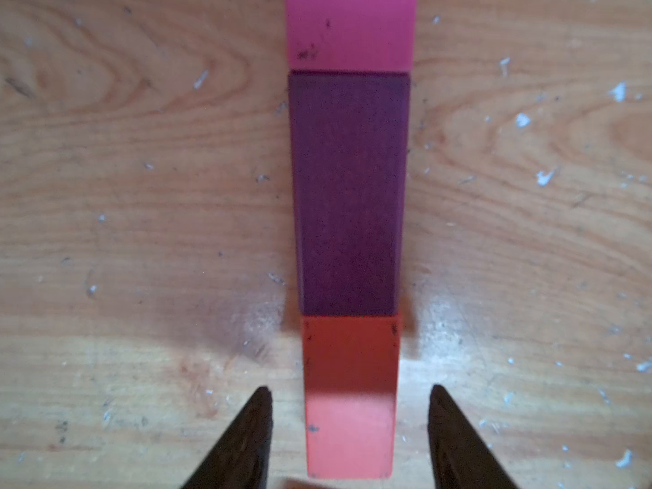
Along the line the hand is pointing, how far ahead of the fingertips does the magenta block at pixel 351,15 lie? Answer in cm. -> roughly 1.7 cm
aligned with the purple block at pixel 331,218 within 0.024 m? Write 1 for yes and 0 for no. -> 0
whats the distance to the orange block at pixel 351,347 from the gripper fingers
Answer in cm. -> roughly 2.1 cm
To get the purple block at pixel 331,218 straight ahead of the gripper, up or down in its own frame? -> up
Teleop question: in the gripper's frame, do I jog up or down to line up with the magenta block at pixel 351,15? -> up
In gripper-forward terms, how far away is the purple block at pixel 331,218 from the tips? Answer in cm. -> roughly 0.8 cm
